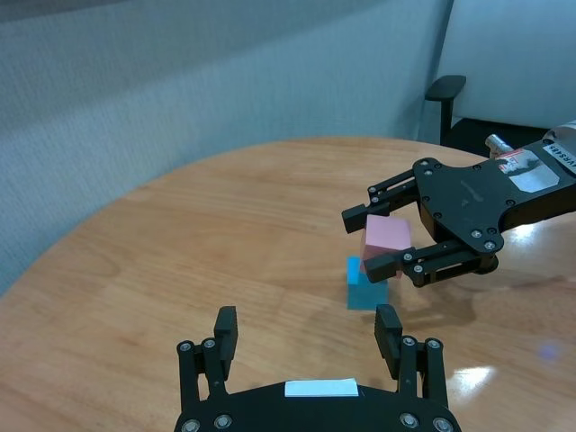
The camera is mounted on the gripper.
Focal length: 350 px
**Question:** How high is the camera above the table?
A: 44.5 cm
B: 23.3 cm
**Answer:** B

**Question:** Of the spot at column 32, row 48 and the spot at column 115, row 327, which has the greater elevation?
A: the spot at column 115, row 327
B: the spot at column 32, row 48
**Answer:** B

